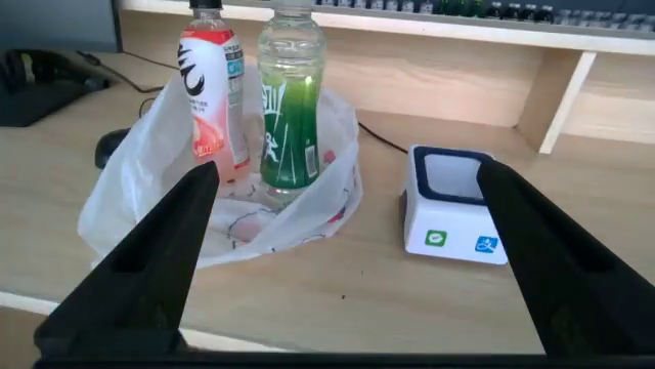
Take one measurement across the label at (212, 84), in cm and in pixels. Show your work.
Real size ≈ 13.0 cm
Edge pixels: (209, 30), (216, 152)
Size in the image = √((216 - 209)² + (152 - 30)²) = 122 px
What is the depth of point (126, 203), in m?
0.32
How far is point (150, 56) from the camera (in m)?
0.68
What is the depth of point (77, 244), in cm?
32.7
